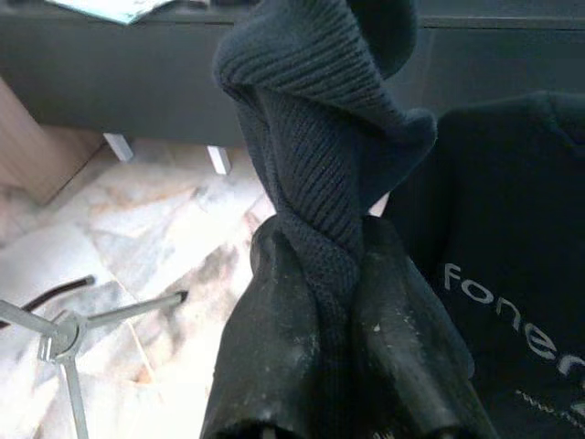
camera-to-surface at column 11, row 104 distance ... 41.3 inches
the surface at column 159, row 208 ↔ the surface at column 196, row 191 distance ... 5.1 inches
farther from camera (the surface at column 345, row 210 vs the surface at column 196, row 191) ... the surface at column 196, row 191
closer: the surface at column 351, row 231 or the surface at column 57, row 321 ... the surface at column 351, row 231
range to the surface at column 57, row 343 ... 23.1 inches
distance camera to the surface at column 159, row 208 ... 45.7 inches
